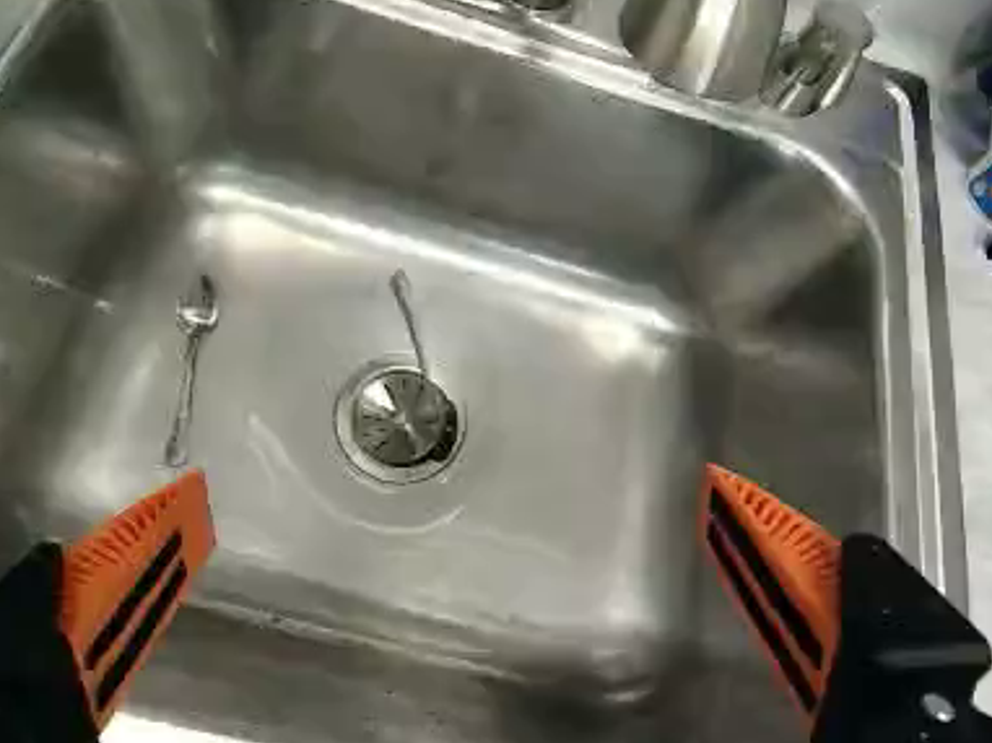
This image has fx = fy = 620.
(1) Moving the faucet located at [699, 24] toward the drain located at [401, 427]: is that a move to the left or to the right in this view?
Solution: left
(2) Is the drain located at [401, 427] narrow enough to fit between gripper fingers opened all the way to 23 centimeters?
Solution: yes
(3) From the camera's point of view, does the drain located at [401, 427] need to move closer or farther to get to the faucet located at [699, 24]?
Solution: closer
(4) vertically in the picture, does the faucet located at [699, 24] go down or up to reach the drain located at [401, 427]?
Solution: down
